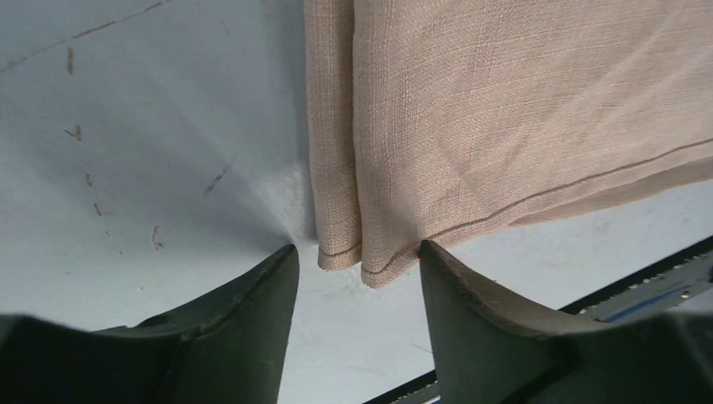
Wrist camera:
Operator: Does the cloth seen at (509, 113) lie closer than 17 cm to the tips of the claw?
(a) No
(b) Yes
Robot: b
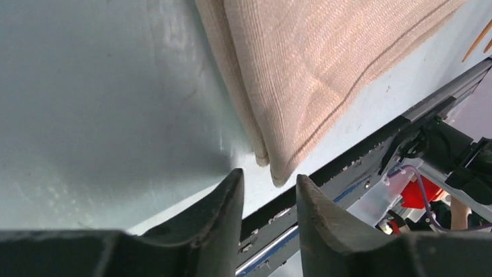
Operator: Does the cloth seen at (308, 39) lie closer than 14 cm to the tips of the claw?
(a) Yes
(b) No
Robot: a
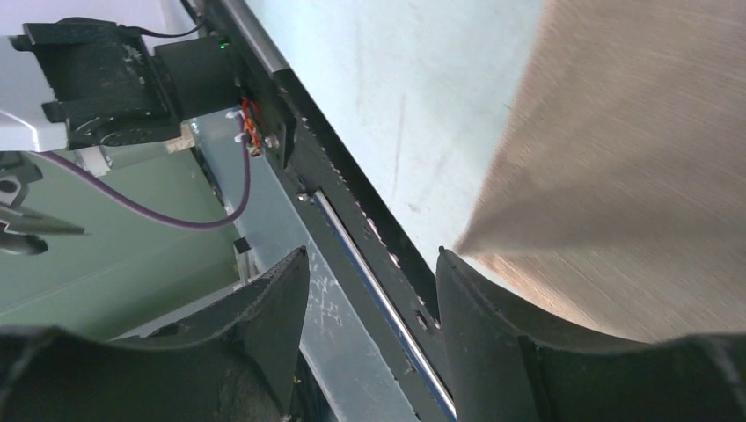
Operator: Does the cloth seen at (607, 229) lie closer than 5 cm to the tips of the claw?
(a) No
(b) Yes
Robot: a
